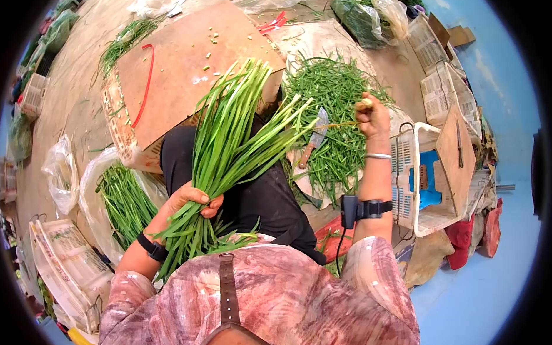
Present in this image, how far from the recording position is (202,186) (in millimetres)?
310

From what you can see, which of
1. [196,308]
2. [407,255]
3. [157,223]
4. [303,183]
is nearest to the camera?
[196,308]

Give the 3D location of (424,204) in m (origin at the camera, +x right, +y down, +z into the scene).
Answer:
(0.846, 0.180, 0.754)

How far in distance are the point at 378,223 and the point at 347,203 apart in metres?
0.076

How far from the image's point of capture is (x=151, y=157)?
453mm

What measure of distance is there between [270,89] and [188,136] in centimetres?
39.9

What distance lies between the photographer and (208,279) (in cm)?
20.0

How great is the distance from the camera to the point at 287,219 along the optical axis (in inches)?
15.37

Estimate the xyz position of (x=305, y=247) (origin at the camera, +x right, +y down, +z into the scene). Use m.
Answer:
(0.071, 0.178, 0.398)

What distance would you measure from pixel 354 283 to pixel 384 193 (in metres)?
0.198

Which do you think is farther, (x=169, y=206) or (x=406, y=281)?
(x=406, y=281)

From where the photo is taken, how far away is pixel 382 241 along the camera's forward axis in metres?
0.249

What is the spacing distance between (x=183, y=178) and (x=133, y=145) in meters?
0.220

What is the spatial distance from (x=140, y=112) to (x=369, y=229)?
0.623 metres

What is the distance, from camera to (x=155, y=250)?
0.875 ft

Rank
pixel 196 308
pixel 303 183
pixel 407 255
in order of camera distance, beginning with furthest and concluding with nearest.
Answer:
pixel 407 255 → pixel 303 183 → pixel 196 308

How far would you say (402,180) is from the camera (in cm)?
64.5

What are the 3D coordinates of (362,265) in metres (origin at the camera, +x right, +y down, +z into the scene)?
(0.127, 0.134, 0.214)

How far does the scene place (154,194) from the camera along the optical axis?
0.481m

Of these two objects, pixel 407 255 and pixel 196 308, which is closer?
pixel 196 308

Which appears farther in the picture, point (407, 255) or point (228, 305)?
point (407, 255)

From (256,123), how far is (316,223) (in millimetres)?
630

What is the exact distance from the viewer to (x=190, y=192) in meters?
0.293
